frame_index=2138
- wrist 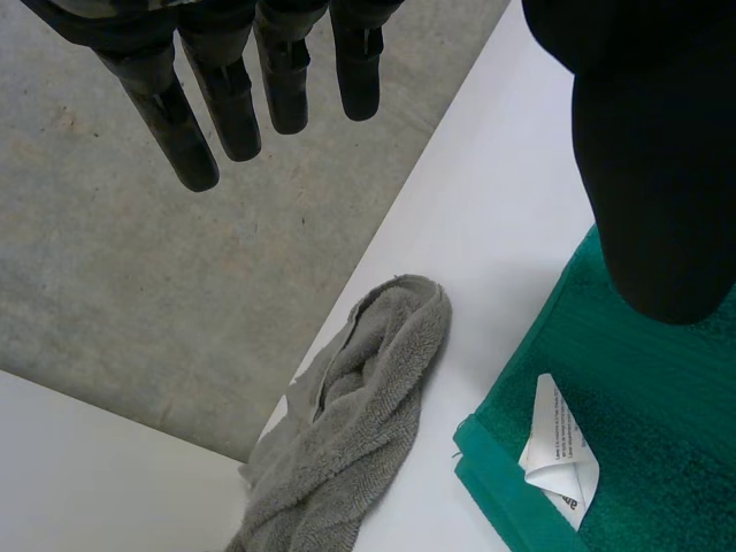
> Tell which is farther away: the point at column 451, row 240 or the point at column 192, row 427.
the point at column 192, row 427
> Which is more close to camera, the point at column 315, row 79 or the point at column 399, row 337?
the point at column 399, row 337
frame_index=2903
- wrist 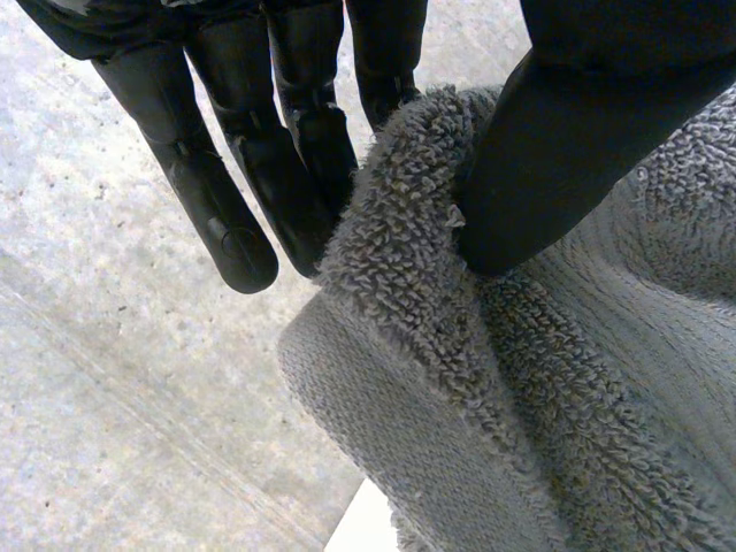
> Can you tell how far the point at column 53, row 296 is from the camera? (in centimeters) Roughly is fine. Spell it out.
fifty-seven centimetres
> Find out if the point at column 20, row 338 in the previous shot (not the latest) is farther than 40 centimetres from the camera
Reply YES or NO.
YES
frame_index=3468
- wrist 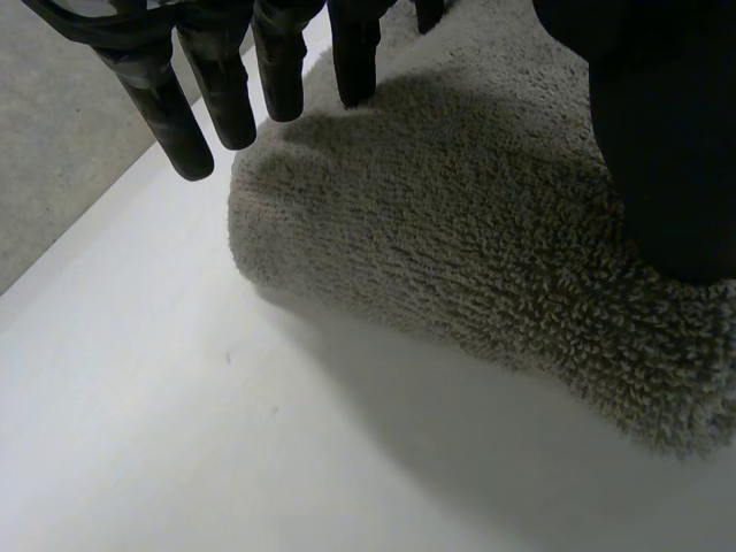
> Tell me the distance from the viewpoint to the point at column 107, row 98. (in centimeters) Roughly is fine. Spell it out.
fifty-eight centimetres
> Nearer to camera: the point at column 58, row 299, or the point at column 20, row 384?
the point at column 20, row 384
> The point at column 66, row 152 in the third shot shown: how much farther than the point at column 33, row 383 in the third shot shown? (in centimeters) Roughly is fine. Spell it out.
twenty-seven centimetres
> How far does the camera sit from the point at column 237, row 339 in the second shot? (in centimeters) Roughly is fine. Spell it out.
sixty-six centimetres
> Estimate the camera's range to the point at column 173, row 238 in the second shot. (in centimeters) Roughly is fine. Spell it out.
sixty-seven centimetres
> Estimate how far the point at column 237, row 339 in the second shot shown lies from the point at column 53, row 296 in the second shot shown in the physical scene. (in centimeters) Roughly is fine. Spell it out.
twenty-four centimetres
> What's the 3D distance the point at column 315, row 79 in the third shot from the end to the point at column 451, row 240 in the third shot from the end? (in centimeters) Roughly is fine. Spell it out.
thirty-four centimetres
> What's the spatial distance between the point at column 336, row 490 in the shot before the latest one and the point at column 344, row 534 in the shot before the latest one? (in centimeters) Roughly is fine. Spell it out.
six centimetres
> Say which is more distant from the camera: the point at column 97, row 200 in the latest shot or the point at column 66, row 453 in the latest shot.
the point at column 97, row 200 in the latest shot
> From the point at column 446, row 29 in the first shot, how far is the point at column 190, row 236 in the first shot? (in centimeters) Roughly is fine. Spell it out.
forty-six centimetres
